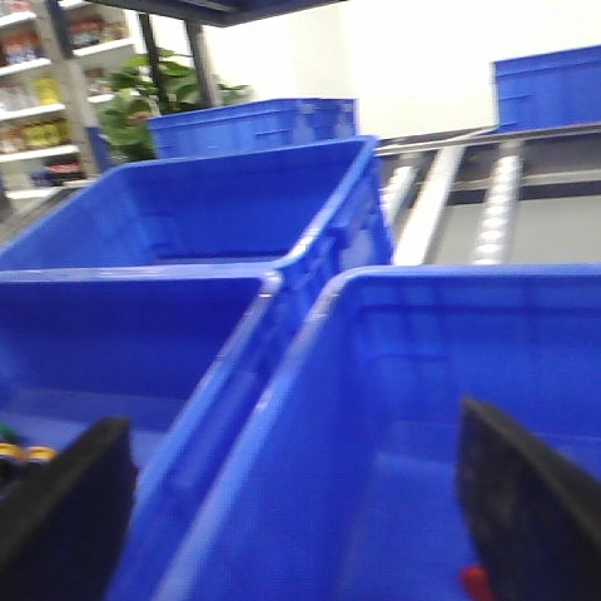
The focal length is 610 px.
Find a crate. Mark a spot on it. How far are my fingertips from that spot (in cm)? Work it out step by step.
Where the fingertips would meet: pixel (297, 455), depth ≈ 11.7 cm
Crate: pixel (283, 122), depth ≈ 160.7 cm
Ahead = object depth - fingertip depth = 160.7 - 11.7 = 149.0 cm
Right of the fingertips ≈ 0.2 cm
Down from the fingertips ≈ -45.9 cm
Straight-line distance = √(ahead² + right² + down²) = √(149.0² + 0.2² + (-45.9)²) = 155.9 cm
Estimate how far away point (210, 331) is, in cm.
59.0
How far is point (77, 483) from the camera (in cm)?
8.7
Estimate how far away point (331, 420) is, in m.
0.451
